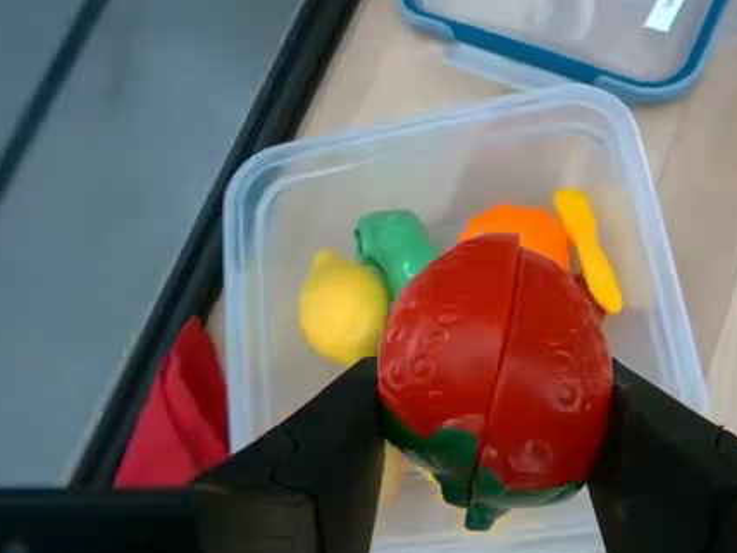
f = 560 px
range to the red toy strawberry @ (x=500, y=376) (millimetres): 77
estimated depth of pixel (x=324, y=393) (millimetres): 87
depth gap pixel (x=302, y=347) vs the yellow lemon @ (x=338, y=307) (millimetres): 44
nearer item, pixel (x=727, y=350) vs pixel (x=348, y=45): pixel (x=727, y=350)
pixel (x=551, y=243) camera range (millimetres): 236
distance camera to pixel (x=319, y=124) (millimetres): 318
